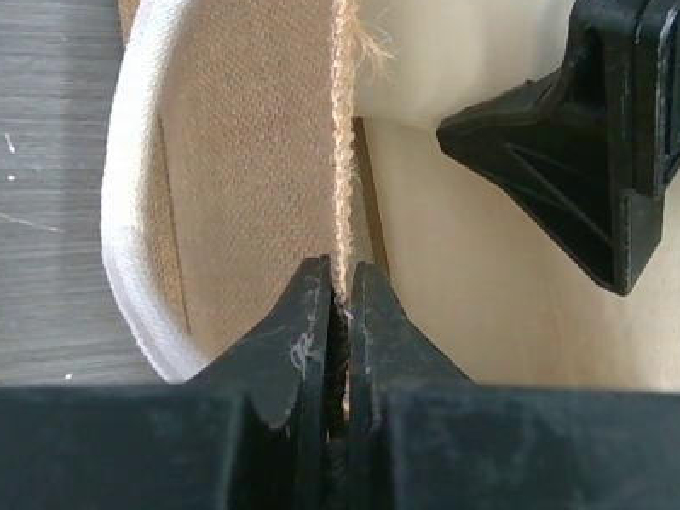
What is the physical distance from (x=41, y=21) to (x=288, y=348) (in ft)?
1.041

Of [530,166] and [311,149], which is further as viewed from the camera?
[530,166]

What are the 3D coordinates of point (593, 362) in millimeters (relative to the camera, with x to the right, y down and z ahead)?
(91, 38, 241)

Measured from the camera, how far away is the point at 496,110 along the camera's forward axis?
18.2 cm

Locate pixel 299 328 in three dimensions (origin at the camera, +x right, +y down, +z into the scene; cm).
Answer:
(-0.6, 1.1, 10.1)

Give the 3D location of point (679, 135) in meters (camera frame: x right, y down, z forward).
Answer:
(0.067, -0.024, 0.129)

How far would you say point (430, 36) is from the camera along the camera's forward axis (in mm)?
209

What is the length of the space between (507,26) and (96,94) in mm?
239

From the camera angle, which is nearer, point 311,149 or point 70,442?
point 70,442

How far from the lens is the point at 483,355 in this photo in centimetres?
28.9

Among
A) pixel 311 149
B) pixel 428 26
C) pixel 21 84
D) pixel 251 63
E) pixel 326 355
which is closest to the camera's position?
pixel 326 355

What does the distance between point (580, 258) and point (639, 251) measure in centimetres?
2.2

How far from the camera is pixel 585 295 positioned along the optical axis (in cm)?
24.2

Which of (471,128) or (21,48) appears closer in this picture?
(471,128)

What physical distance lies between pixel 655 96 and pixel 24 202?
11.87 inches

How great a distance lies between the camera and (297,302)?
0.373ft

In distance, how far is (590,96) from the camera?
139 millimetres

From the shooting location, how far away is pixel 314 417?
0.072 m

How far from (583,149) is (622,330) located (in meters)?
0.097

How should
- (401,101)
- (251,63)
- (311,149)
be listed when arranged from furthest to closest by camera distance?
(401,101), (251,63), (311,149)

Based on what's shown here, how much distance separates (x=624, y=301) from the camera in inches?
8.96

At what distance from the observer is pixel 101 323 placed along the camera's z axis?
0.336 metres

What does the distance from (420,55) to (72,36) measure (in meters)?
0.217
